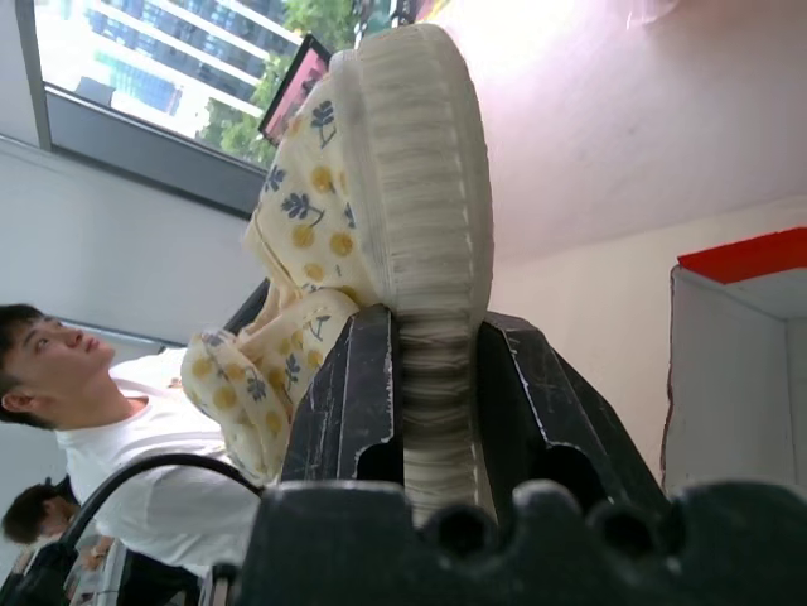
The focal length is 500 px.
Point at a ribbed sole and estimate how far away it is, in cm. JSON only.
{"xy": [407, 116], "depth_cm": 8.3}
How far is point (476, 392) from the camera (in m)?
0.090
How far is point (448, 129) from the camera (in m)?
0.082
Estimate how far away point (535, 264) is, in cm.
35.6
